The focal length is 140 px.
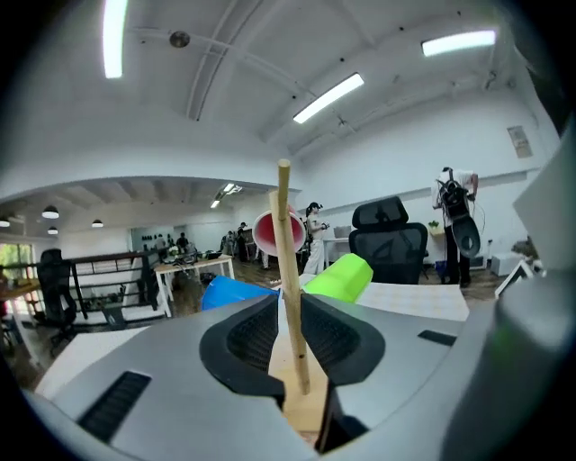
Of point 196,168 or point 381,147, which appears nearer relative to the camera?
point 196,168

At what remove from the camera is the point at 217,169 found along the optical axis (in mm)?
2370

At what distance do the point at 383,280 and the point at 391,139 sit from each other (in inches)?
129.41

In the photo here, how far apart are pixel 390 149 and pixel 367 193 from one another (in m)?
1.14

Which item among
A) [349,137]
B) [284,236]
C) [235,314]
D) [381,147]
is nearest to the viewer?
[235,314]

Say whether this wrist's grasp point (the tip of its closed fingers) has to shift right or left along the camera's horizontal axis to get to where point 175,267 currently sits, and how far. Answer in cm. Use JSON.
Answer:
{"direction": "left", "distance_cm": 166.8}

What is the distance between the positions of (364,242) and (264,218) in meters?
0.93

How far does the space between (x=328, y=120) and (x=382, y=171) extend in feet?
5.63

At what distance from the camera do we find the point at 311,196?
382.8cm

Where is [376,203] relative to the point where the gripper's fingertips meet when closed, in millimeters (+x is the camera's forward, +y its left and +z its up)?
(692, -580, 228)

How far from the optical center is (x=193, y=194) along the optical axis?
14.102ft

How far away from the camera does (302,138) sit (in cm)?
324.1

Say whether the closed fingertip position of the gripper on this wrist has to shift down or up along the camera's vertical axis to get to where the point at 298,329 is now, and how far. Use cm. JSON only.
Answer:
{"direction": "down", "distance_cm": 7.2}

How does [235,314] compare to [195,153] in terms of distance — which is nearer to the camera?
[235,314]

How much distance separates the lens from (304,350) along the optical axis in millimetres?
148

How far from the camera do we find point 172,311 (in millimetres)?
1644

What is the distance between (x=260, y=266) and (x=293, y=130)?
13.362ft

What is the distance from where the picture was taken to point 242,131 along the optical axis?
2735 mm

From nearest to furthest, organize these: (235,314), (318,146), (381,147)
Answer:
(235,314) → (381,147) → (318,146)

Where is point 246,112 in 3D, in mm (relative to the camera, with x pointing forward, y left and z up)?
(2248, 865, 2438)

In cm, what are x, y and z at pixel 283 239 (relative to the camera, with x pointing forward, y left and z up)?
(15.2, 0.5, -1.2)

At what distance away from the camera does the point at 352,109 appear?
2.20m

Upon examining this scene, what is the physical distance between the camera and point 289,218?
0.16 metres

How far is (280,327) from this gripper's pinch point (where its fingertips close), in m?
0.36

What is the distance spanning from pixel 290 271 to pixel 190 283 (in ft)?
13.49

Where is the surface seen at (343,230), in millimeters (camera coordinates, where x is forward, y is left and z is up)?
(3026, -1286, -17)

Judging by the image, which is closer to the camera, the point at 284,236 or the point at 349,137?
the point at 284,236
